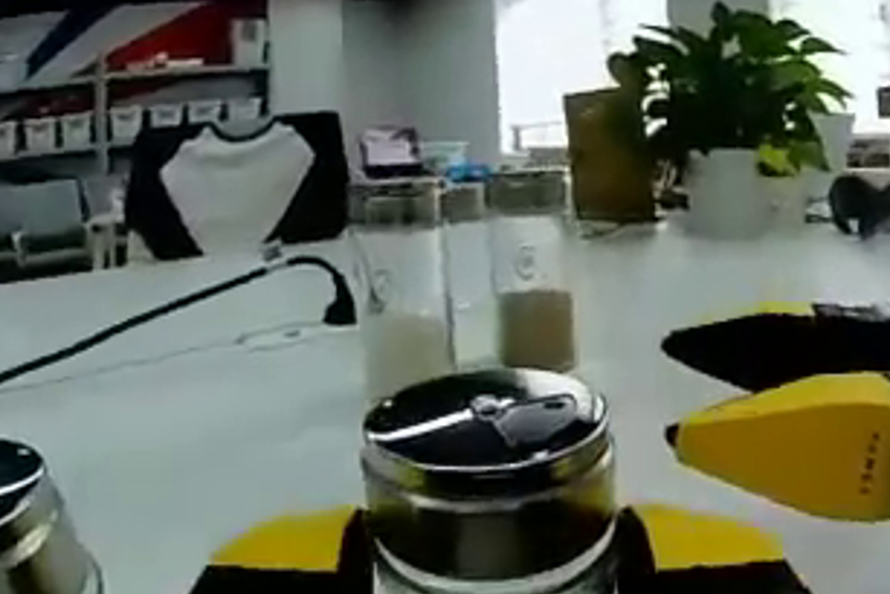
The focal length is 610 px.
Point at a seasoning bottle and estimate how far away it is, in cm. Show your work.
Position in the image: (529, 204)
Opposite edges: (494, 272), (567, 268)
Size in the image = √((567 − 494)² + (272 − 268)²) = 73 px
Physical size ≈ 4.3 cm
Depth = focal length × physical size / size in the image = 610 × 4.3 / 73 = 35.9 cm
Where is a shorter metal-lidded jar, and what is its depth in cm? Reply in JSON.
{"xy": [491, 465], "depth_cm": 8.7}
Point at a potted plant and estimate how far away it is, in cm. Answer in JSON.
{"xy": [734, 91], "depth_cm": 85.7}
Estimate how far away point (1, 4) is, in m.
3.50
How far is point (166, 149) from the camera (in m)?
1.09
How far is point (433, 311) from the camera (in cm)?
32.1
